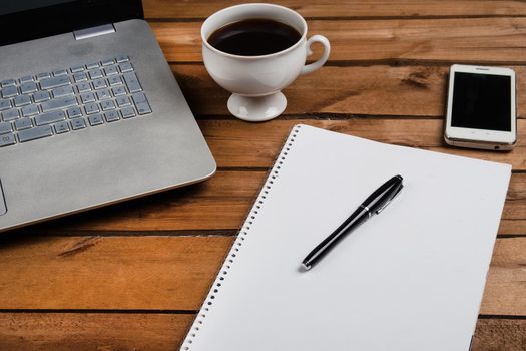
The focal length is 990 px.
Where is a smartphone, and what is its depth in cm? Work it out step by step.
Pixel: (481, 107)
Edge pixels: (478, 66), (485, 148)
Size in pixels = √((485 - 478)² + (148 - 66)²) = 82 px
Real size ≈ 7.6 cm
Distance = focal length · real size / size in pixels = 990 · 7.6 / 82 = 91.8 cm
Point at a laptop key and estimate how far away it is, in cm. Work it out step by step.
Pixel: (58, 103)
Edge pixels: (40, 105), (76, 99)
Size in pixels = √((76 - 40)² + (105 - 99)²) = 36 px
Real size ≈ 3.3 cm
Distance = focal length · real size / size in pixels = 990 · 3.3 / 36 = 90.8 cm
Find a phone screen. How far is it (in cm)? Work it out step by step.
Pixel: (481, 101)
Edge pixels: (453, 91), (510, 112)
Size in pixels = √((510 - 453)² + (112 - 91)²) = 61 px
Real size ≈ 5.7 cm
Distance = focal length · real size / size in pixels = 990 · 5.7 / 61 = 92.5 cm
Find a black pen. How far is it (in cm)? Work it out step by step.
Pixel: (356, 219)
Edge pixels: (302, 266), (402, 179)
Size in pixels = √((402 - 302)² + (266 - 179)²) = 133 px
Real size ≈ 11.0 cm
Distance = focal length · real size / size in pixels = 990 · 11.0 / 133 = 81.9 cm
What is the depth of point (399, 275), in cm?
78.2
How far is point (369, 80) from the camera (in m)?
0.969
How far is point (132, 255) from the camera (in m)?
0.814
